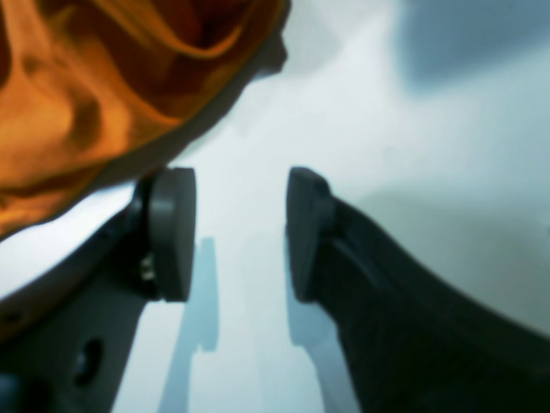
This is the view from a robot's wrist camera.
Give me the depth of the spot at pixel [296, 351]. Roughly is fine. 15 centimetres.
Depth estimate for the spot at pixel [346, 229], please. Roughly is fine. 8 centimetres.
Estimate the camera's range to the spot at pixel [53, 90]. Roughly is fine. 13 centimetres.
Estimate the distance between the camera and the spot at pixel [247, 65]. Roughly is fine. 16 centimetres.
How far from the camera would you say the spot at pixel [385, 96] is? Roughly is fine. 15 centimetres.
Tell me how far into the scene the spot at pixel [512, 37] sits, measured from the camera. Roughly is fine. 14 centimetres.
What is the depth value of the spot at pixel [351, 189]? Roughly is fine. 15 centimetres.
